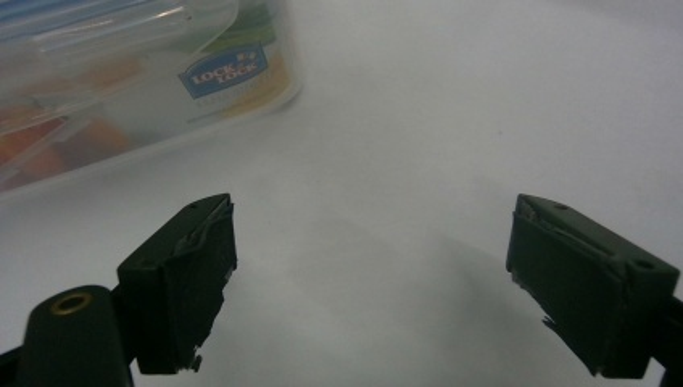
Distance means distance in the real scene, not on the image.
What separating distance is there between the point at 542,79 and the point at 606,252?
0.370 ft

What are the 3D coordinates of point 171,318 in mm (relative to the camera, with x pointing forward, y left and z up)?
(61, 30, -22)

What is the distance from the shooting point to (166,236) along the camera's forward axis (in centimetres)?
7.1

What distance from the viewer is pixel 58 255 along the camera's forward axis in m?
0.133

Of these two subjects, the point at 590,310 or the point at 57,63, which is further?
the point at 57,63

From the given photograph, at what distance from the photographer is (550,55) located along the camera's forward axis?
0.521 feet

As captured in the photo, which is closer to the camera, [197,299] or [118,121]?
[197,299]

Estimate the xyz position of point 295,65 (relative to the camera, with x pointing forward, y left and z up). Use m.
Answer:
(0.164, 0.021, 0.060)

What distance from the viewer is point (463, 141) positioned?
14.4 centimetres

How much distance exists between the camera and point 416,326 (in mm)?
117

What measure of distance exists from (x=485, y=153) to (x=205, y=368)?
0.425ft

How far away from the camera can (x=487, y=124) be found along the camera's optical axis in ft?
0.479

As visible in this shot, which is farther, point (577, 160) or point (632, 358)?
point (577, 160)

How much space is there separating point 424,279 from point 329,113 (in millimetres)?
79

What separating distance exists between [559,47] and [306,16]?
12.1 centimetres

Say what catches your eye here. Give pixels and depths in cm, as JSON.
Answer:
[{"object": "white mat", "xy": [419, 121], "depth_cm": 14.8}]

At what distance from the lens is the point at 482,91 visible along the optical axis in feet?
0.502

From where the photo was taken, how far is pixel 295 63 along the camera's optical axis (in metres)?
0.164
